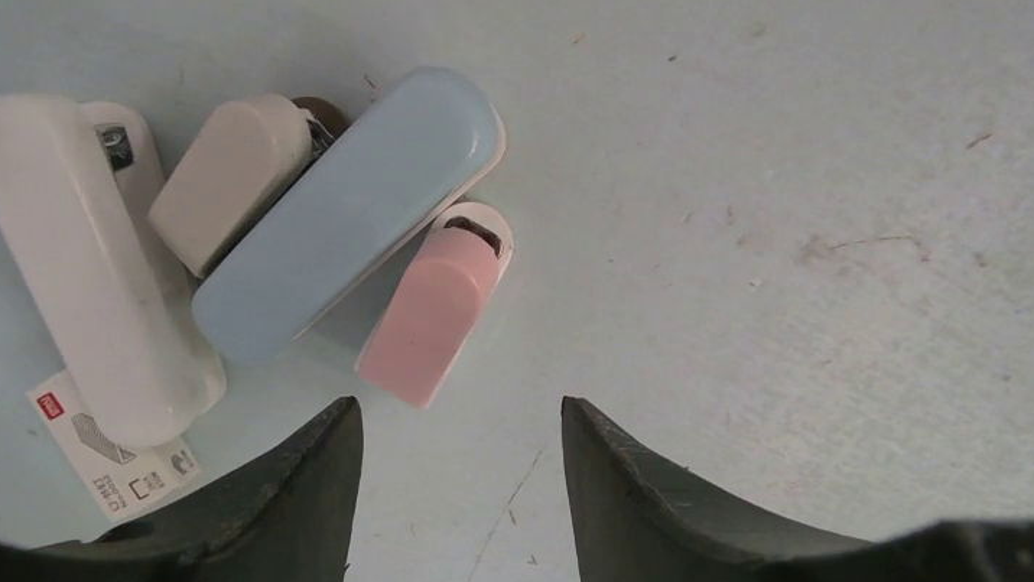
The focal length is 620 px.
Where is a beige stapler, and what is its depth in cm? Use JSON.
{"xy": [230, 178], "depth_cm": 16.1}
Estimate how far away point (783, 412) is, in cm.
21.3
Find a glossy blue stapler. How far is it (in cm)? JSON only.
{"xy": [348, 208], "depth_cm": 15.7}
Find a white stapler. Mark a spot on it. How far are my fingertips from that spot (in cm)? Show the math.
Where the fingertips would meet: at (460, 408), depth ≈ 14.9 cm
White stapler: at (90, 262), depth ≈ 16.9 cm
Forward = object depth - fingertip depth = 16.9 - 14.9 = 2.0 cm
Right of the fingertips ≈ -10.2 cm
Down from the fingertips ≈ -3.8 cm
Straight-line distance = sqrt(forward^2 + right^2 + down^2) = sqrt(2.0^2 + (-10.2)^2 + (-3.8)^2) = 11.1 cm
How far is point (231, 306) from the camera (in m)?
0.176
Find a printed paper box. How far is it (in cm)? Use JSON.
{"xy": [113, 464], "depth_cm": 21.1}
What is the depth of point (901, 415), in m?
0.210
